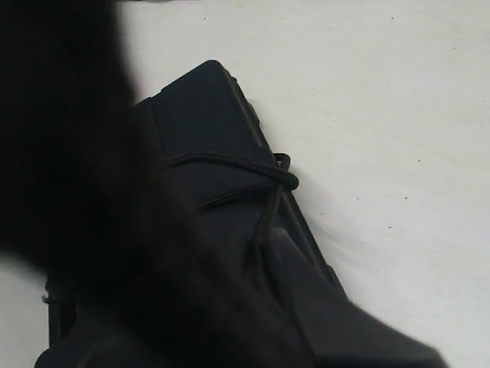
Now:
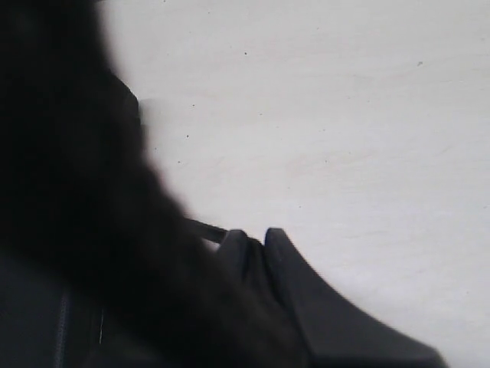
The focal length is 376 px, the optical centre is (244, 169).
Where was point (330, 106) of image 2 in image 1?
out of view
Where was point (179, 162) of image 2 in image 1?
[390, 226]
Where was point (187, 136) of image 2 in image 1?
[406, 196]
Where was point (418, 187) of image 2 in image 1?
out of view
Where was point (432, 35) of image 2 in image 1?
out of view
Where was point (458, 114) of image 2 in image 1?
out of view
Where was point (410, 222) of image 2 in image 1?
out of view
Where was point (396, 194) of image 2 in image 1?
out of view
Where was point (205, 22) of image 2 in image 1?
[447, 56]
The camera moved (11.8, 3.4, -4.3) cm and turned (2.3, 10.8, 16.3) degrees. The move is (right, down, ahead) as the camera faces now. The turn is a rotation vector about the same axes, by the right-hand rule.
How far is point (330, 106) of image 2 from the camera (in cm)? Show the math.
Match in image 1: out of view, so can't triangulate
Estimated depth ~ 29.2 cm
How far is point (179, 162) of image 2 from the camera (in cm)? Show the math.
Match in image 1: (390, 226)
Lens distortion: small
Without the rotation = (390, 226) rotated by (-2.3, -10.8, -16.3) degrees = (326, 206)
Parallax in x = 326 - 179 = 147 px
Pixels from centre = 326 - 244 = 82 px
Depth = (focal length * move right - pixels from centre * move ahead) / parallax = (376 * 11.8 - 82 * (-4.3)) / 147 = (4436.8 - (-352.6)) / 147 = 4789.4 / 147 = 32.6 cm
